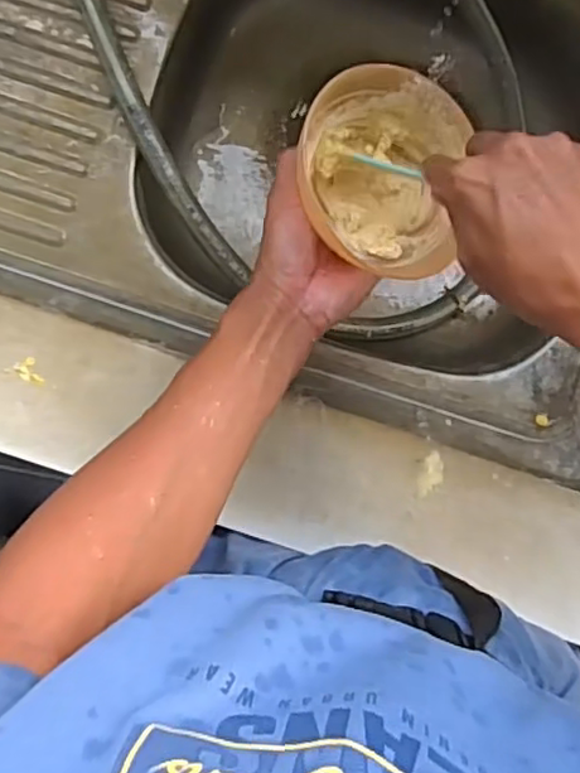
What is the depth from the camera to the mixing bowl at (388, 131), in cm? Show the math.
Edges: (385, 64), (385, 279)
Real size across the line of sight ≈ 14.3 cm
Apparent size = 279 − 64 = 215 px
Focal length ≈ 750 px
Depth = focal length × real size / apparent size = 750 × 14.3 / 215 = 49.9 cm
